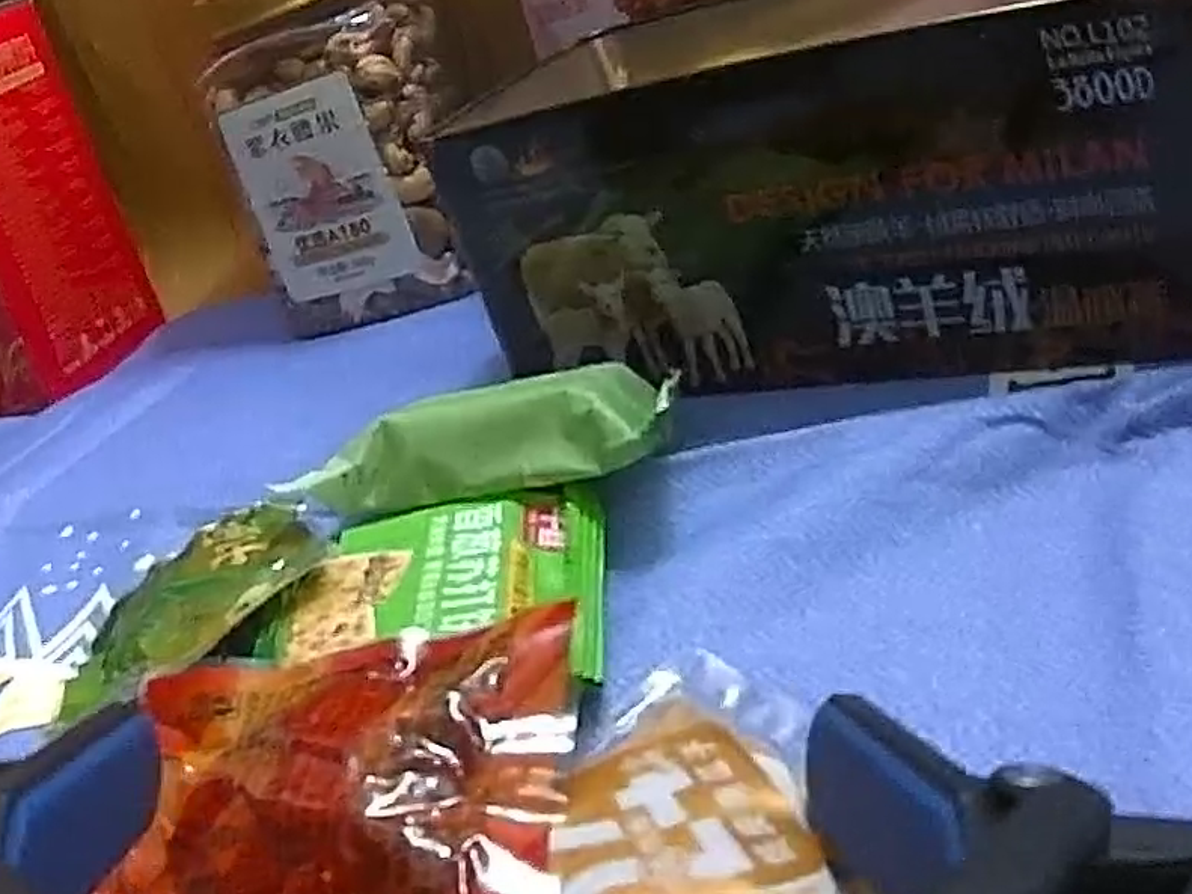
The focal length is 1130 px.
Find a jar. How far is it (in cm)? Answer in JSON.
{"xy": [327, 85], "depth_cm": 42.2}
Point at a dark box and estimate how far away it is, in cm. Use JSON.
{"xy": [956, 160], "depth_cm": 22.4}
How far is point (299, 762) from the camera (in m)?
0.175
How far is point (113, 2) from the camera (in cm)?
54.2
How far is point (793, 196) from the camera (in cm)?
24.9
